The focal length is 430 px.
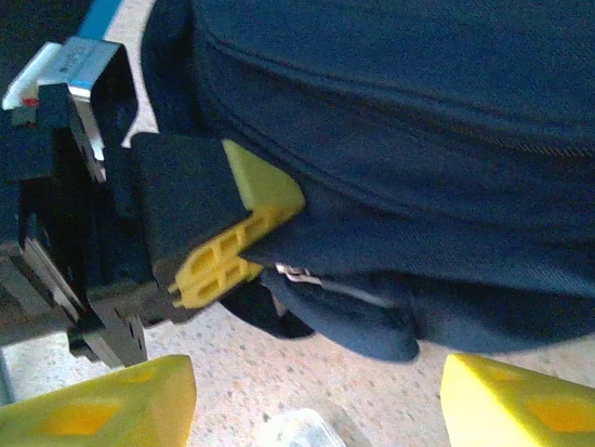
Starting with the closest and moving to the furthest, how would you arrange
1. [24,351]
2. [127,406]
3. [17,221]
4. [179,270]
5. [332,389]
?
[127,406]
[17,221]
[179,270]
[332,389]
[24,351]

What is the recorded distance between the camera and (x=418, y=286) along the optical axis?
0.501 feet

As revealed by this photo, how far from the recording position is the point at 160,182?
14.8 centimetres

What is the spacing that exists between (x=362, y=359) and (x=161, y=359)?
4.93 inches

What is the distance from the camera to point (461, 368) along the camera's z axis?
0.081 meters

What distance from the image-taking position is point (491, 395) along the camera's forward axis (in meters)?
0.069

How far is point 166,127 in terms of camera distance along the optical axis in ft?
0.670

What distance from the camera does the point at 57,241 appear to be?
0.126 metres

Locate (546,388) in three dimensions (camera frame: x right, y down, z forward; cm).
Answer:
(4.3, 2.8, 7.1)

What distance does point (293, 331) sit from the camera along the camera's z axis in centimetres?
21.2

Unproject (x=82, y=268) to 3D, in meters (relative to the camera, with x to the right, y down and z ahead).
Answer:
(-0.068, 0.014, 0.135)

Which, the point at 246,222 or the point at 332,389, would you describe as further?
the point at 332,389

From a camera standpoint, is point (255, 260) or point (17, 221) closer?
point (17, 221)

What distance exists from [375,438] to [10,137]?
175 millimetres

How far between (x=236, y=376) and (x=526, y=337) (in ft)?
0.502

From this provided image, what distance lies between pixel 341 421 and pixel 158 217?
4.93 inches

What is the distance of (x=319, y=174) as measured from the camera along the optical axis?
0.157 metres

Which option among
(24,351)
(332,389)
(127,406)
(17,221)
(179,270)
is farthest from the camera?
(24,351)

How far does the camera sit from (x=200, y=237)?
13.8cm

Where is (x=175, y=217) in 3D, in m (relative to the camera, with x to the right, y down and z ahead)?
(-0.040, -0.002, 0.141)

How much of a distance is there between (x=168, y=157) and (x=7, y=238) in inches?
2.52

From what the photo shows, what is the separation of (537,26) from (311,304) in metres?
0.119
